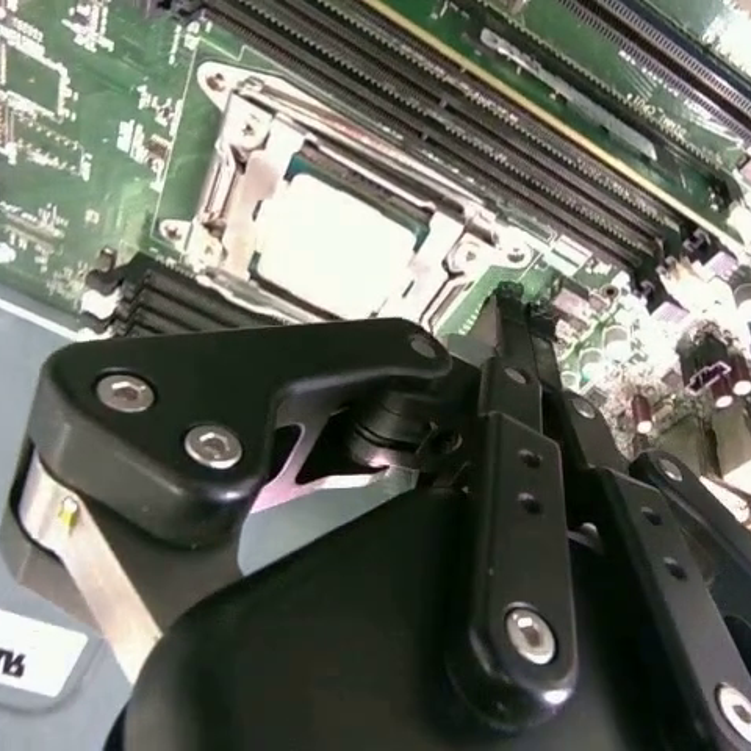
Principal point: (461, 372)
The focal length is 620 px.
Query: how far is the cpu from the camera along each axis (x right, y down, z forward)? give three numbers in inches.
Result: (-1.4, -1.5, 7.2)
